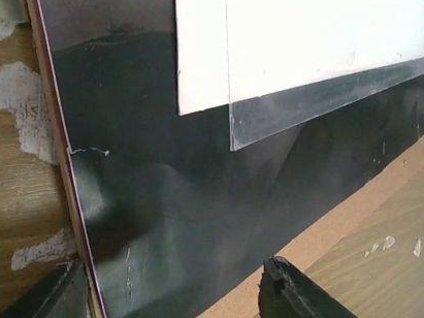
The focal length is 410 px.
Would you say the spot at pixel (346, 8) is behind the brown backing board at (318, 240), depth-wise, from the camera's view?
nope
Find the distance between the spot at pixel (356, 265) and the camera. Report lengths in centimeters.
I'd estimate 22.9 cm.
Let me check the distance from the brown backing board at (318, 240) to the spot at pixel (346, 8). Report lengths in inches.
~3.8 in
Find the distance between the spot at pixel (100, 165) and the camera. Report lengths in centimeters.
That's 9.1 cm.
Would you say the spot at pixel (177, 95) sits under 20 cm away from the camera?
yep
